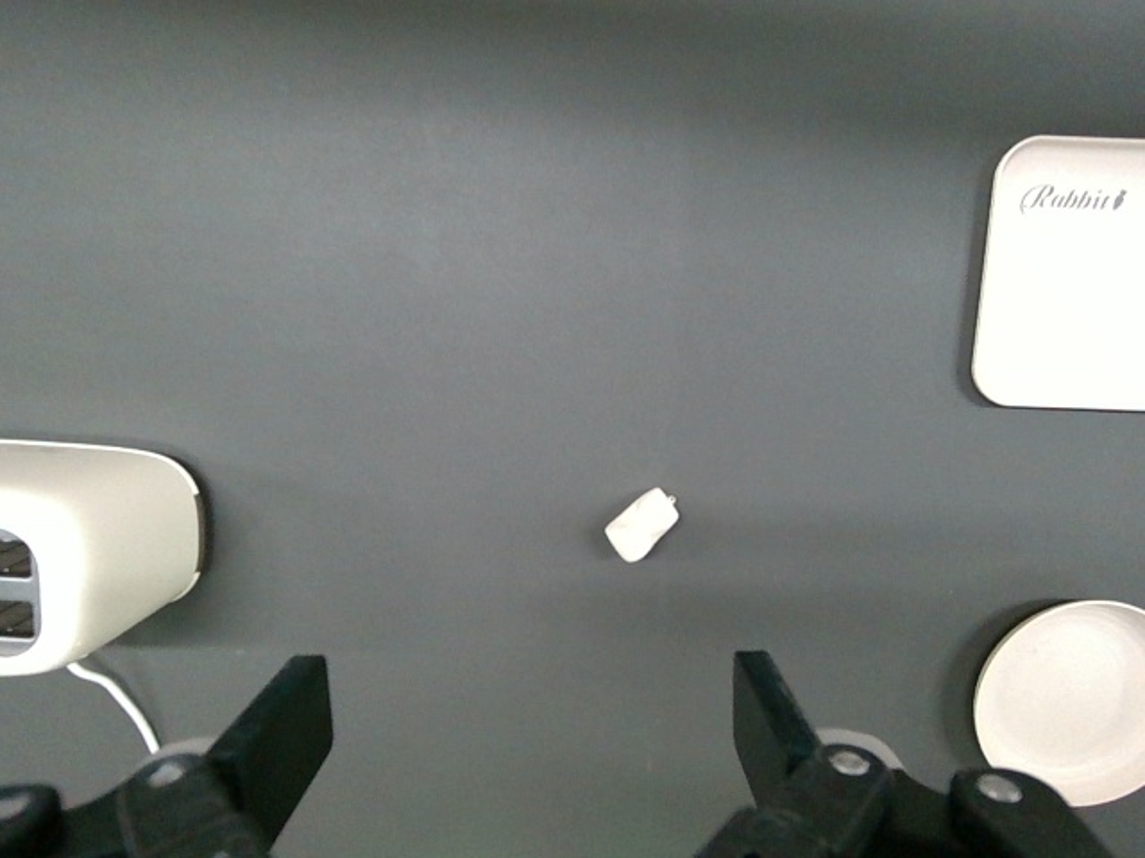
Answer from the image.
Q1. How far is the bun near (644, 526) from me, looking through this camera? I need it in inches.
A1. 23.0 inches.

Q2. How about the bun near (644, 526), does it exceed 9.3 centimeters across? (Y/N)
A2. N.

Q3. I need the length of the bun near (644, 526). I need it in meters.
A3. 0.067 meters.

